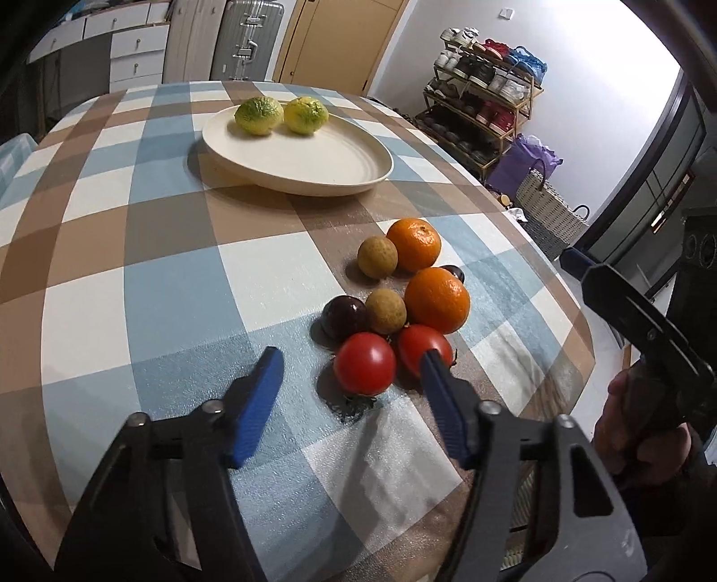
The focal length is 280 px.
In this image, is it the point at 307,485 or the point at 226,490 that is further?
the point at 307,485

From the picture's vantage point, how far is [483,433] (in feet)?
0.210

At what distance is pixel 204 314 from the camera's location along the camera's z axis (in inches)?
5.21

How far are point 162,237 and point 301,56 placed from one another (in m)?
2.381

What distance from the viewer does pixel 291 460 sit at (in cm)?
10.3

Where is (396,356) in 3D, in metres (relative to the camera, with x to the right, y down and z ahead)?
(0.026, 0.045, 0.156)

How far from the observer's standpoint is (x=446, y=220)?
0.933 ft

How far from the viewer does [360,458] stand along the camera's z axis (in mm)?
113

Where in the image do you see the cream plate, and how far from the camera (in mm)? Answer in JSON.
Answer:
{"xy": [313, 166], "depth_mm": 257}

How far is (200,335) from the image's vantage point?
12.5 cm

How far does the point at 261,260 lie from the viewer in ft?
0.552

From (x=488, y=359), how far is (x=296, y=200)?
19.6cm

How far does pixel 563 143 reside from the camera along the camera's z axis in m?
1.102

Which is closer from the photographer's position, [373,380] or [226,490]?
[226,490]

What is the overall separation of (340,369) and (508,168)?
1520 millimetres

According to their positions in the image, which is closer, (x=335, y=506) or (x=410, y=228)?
(x=335, y=506)

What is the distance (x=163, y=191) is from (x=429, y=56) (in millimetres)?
2435

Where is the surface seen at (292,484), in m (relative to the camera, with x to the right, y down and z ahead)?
(-0.026, 0.091, 0.096)
